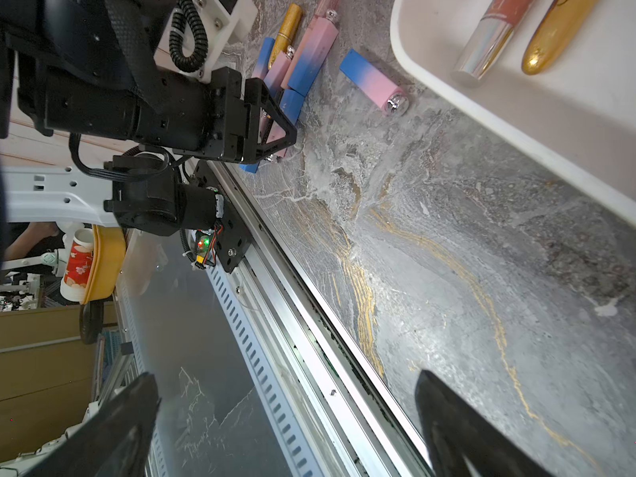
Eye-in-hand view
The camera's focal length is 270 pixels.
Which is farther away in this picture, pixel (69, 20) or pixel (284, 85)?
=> pixel (284, 85)
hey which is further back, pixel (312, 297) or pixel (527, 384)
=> pixel (312, 297)
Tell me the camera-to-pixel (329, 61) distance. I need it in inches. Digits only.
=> 11.6
